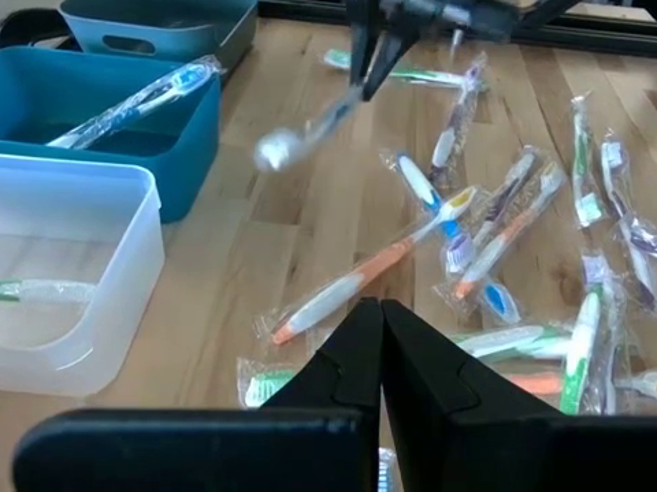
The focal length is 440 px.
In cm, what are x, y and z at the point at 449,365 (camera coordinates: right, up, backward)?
(1.9, -1.9, -7.0)

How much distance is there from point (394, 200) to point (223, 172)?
5.78 inches

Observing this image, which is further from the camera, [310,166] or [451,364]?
[310,166]

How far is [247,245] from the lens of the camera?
1.070 ft

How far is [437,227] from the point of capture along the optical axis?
13.35 inches

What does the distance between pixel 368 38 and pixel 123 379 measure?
11.55 inches

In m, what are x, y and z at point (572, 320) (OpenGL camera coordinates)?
(0.161, -0.049, -0.287)

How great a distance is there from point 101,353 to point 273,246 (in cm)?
13.4

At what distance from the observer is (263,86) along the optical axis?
1.588 feet

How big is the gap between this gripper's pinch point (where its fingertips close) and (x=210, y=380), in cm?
17.5

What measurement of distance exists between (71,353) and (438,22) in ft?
1.04

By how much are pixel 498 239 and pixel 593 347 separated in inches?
4.06

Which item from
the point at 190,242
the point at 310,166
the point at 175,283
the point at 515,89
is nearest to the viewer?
the point at 175,283

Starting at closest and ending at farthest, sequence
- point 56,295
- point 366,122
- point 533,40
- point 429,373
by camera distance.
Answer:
point 429,373 < point 56,295 < point 366,122 < point 533,40

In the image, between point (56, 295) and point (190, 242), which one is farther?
point (190, 242)

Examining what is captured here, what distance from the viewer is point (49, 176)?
28.6 centimetres

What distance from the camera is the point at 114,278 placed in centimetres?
23.1

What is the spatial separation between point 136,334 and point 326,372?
0.781ft

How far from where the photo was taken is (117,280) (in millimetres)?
235

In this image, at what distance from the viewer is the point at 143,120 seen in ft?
1.33

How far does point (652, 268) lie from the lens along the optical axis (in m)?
0.32

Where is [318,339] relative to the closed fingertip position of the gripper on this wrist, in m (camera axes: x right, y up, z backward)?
(-0.019, -0.038, -0.165)

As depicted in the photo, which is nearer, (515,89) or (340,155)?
(340,155)

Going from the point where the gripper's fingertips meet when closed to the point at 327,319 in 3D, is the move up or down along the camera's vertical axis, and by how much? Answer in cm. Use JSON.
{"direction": "down", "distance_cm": 2.7}

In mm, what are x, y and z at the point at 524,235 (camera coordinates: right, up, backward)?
(153, 8, -342)

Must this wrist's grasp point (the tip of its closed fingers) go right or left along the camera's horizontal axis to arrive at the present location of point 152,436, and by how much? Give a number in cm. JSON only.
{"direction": "left", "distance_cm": 2.6}

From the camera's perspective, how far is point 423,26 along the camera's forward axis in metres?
0.33
